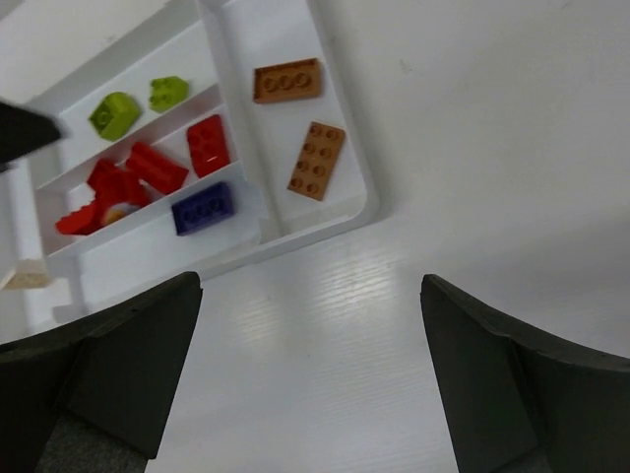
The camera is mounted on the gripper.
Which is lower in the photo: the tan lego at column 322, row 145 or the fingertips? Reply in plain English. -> In the photo, the fingertips appear lower than the tan lego at column 322, row 145.
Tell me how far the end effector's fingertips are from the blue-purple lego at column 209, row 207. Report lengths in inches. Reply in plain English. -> Estimated at 9 inches.
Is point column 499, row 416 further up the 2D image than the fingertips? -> Nope.
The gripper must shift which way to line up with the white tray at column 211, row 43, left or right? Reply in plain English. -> My answer: left.
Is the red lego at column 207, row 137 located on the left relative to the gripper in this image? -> yep
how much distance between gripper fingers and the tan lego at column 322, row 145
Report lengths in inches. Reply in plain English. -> Distance is 8 inches.
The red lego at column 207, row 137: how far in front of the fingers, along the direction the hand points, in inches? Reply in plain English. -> Roughly 9 inches.
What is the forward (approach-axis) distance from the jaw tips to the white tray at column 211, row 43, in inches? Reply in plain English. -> The white tray at column 211, row 43: 11 inches.
